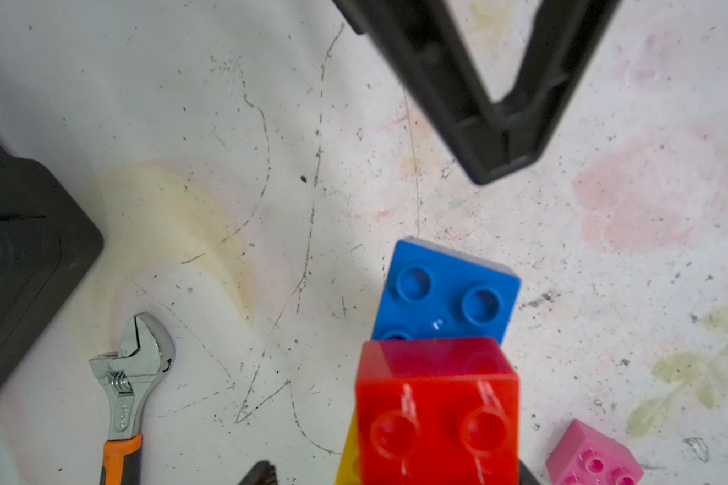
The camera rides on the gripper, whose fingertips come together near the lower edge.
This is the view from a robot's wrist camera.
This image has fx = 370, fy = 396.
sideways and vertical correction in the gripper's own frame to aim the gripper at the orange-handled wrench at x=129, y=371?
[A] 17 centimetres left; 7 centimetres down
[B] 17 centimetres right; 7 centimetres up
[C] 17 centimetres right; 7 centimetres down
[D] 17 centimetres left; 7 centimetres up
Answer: A
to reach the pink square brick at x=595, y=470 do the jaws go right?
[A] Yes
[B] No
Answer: A
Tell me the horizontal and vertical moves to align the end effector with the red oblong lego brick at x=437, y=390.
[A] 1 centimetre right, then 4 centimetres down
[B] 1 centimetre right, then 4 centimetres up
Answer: B
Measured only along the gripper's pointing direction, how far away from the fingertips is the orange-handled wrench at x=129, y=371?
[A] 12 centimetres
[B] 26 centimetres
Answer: A
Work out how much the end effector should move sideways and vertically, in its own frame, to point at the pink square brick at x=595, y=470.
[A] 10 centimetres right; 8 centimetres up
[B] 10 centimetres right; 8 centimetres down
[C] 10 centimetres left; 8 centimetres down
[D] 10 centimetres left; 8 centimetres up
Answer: B
